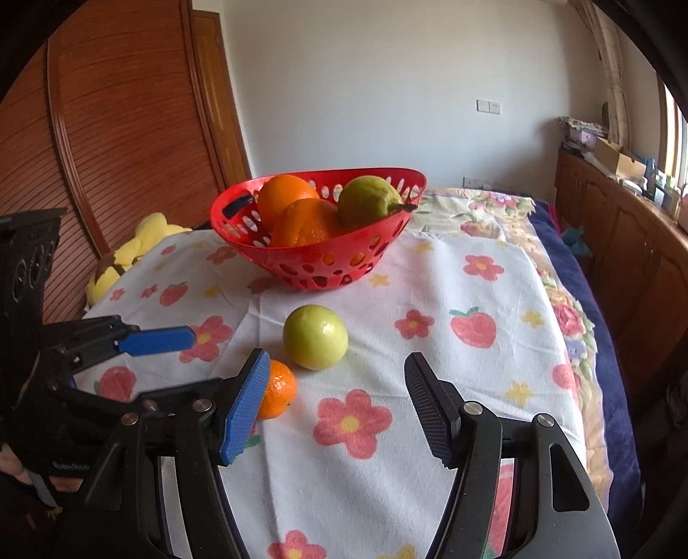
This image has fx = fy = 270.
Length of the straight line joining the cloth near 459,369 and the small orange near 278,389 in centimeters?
14.3 cm

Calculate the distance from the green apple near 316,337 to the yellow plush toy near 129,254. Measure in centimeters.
68.4 cm

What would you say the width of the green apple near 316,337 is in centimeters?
5.0 cm

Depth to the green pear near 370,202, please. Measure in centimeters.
20.9 cm

